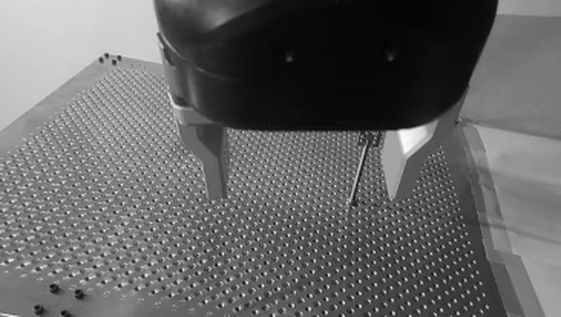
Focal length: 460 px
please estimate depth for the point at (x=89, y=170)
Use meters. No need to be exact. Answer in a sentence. The z-distance from the camera to the point at (x=89, y=170) is 0.71 metres.
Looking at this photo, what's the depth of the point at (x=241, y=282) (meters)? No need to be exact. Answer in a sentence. The camera is separated from the point at (x=241, y=282) by 0.57 metres.
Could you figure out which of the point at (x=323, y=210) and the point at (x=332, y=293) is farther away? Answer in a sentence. Of the two, the point at (x=323, y=210) and the point at (x=332, y=293), the farther is the point at (x=323, y=210).
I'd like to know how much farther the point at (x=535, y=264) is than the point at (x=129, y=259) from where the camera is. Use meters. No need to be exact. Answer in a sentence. The depth gap between the point at (x=129, y=259) and the farther point at (x=535, y=264) is 0.10 metres.
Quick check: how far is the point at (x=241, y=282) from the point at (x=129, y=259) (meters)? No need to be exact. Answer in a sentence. Between the point at (x=241, y=282) and the point at (x=129, y=259), the distance is 0.14 metres.
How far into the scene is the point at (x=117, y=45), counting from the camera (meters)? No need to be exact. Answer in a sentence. The distance between the camera and the point at (x=117, y=45) comes out to 1.56 metres.
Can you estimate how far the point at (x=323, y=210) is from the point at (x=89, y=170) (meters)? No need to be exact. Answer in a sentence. The direct distance between the point at (x=89, y=170) and the point at (x=323, y=210) works out to 0.36 metres.
